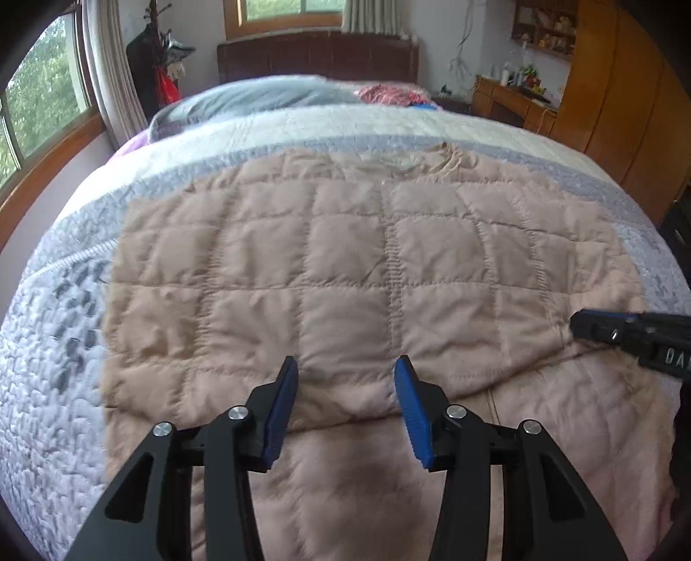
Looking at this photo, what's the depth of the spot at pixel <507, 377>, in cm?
12.4 cm
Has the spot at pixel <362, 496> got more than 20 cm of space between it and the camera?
no
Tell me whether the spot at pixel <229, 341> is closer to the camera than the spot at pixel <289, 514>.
no
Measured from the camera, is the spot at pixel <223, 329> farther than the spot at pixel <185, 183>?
no
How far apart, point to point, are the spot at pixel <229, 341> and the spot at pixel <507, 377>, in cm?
15.0 cm
